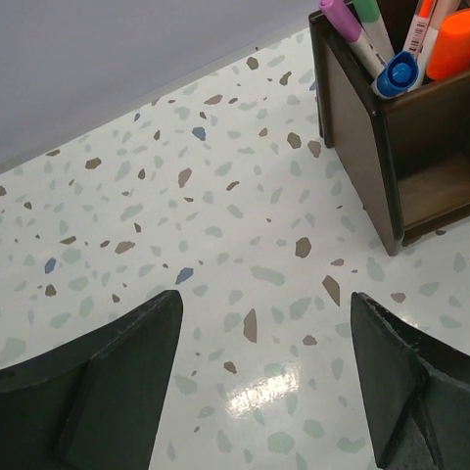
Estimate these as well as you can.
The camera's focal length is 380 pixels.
Between the blue cap and the organizer seen at 431,156, which is nearer the lens?
A: the organizer
B: the blue cap
-> B
The blue cap seen at 399,75 to the organizer seen at 431,156, how far?
A: 13 centimeters
B: 24 centimeters
C: 88 centimeters
D: 46 centimeters
-> A
